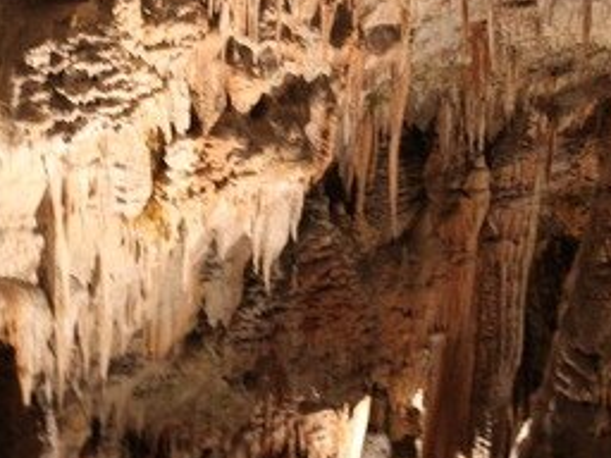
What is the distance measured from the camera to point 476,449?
39.1 feet

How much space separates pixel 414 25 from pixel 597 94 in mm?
2481

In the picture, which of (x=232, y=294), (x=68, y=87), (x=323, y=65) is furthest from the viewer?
(x=232, y=294)

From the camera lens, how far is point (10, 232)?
7.81 meters

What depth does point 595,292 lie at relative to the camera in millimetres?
10470

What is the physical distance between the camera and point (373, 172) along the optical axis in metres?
10.8

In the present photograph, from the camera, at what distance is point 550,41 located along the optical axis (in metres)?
9.60

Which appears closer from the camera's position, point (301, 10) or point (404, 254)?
point (301, 10)

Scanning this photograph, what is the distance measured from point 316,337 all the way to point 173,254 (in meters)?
2.50

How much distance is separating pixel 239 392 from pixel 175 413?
0.70 meters

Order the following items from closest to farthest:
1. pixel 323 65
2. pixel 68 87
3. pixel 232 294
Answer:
pixel 68 87 < pixel 323 65 < pixel 232 294

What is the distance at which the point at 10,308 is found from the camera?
7913 millimetres

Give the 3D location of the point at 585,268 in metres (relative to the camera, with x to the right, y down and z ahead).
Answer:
(2.75, 0.38, 10.63)

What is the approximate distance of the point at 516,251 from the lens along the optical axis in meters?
11.3

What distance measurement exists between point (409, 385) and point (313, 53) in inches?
178

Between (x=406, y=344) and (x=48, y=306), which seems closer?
(x=48, y=306)

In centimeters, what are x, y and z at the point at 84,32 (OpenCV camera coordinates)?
(-149, -133, 716)

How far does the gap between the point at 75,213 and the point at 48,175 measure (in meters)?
0.40

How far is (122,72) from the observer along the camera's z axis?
725cm

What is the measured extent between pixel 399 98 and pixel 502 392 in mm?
4244

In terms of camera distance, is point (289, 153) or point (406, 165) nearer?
point (289, 153)

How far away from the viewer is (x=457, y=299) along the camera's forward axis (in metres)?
11.3

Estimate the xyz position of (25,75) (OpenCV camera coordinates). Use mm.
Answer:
(-1854, -1017, 6998)
